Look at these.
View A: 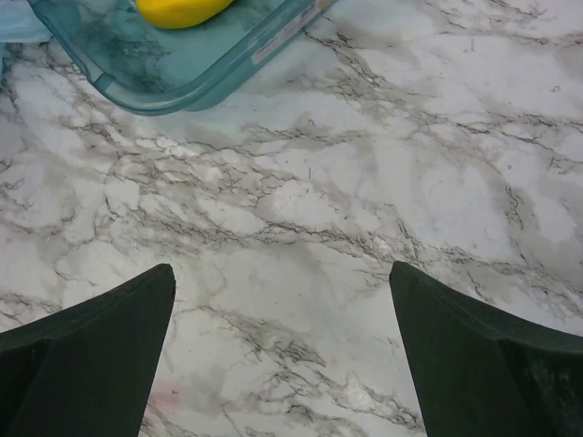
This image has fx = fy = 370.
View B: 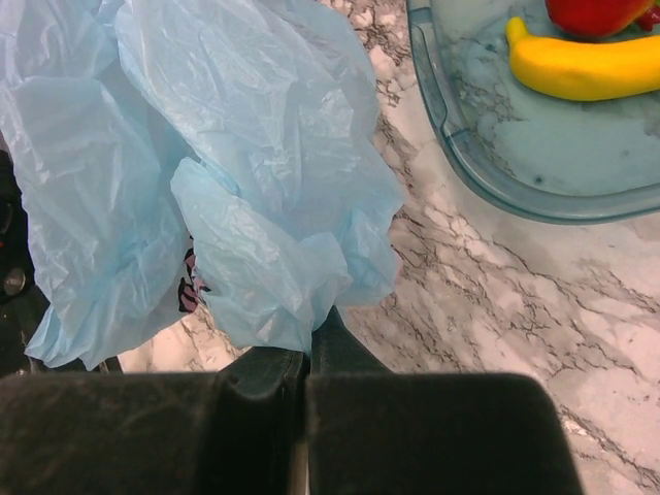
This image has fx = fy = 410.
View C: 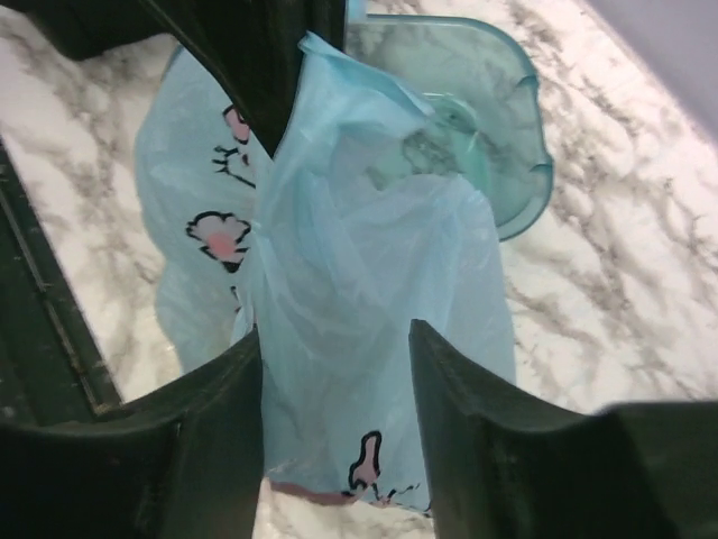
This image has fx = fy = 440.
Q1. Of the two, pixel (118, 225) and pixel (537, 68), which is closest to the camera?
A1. Pixel (118, 225).

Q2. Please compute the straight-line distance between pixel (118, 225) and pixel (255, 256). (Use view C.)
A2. 42.3 cm.

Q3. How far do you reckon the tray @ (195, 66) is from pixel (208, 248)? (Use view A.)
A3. 19.6 cm.

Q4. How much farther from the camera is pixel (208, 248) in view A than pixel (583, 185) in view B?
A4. 7.8 cm.

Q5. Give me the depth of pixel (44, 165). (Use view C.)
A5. 47.8 cm.

